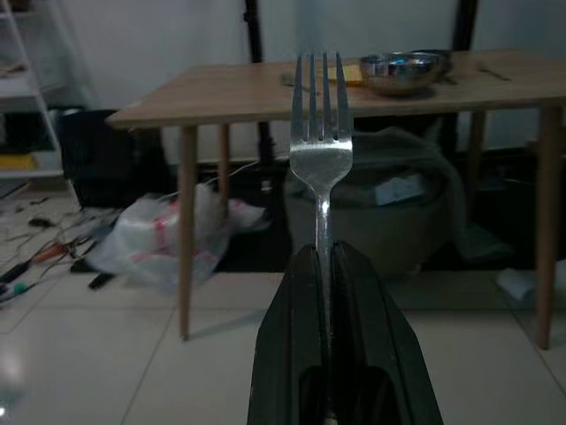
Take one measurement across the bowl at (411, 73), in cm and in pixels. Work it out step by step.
Real size ≈ 14.2 cm
Endpoints: (362, 73), (439, 73)
Size in the image = 439 - 362 = 77 px
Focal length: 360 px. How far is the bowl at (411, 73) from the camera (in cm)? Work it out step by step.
Distance = focal length · real size / size in the image = 360 · 14.2 / 77 = 66.4 cm
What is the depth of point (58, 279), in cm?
128.0
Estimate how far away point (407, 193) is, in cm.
90.8
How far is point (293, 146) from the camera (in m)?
0.132
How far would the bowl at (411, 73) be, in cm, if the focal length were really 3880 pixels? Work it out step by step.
Distance = focal length · real size / size in the image = 3880 · 14.2 / 77 = 715.5 cm
